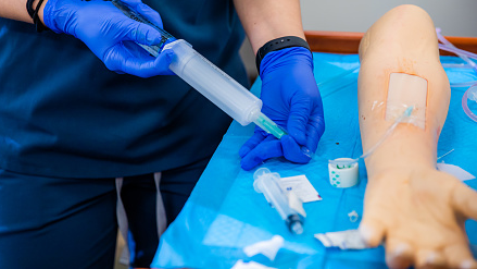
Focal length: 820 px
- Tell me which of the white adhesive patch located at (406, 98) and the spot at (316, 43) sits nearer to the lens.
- The white adhesive patch located at (406, 98)
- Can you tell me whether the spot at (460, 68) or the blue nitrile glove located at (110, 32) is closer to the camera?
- The blue nitrile glove located at (110, 32)
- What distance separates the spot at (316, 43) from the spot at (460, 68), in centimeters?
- 22.8 cm
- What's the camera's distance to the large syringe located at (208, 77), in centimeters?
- 101.7 cm
